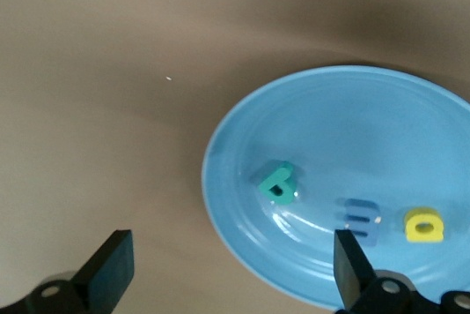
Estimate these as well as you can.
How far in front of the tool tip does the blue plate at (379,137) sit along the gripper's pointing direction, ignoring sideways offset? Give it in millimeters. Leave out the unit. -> 54
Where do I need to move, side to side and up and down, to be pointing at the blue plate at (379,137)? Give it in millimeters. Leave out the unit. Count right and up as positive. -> [88, 39]
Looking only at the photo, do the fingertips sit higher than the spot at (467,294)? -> yes
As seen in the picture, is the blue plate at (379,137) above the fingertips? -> yes
